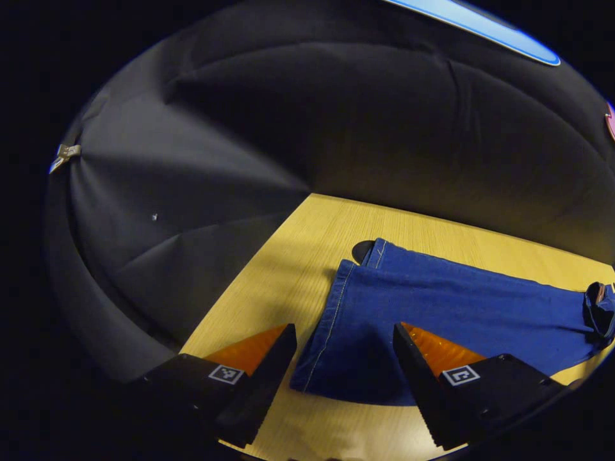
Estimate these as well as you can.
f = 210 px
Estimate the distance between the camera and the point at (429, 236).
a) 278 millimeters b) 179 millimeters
a
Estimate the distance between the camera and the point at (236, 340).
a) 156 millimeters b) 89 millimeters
a
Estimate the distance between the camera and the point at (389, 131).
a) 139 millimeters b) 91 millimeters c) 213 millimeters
c
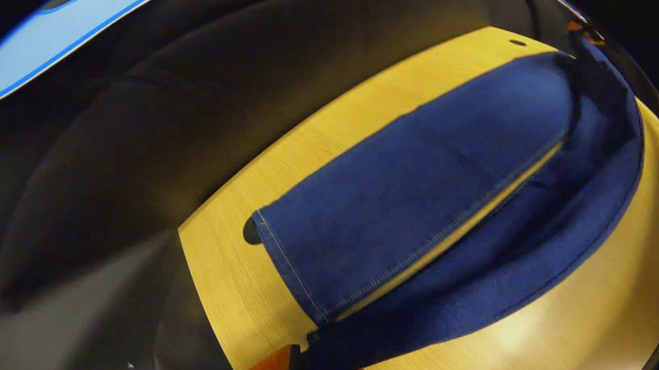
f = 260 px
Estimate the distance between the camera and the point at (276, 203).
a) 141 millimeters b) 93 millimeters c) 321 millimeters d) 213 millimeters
d
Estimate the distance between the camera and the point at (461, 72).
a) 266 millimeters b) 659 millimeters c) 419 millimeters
a
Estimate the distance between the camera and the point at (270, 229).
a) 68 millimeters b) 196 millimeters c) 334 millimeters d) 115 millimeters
b
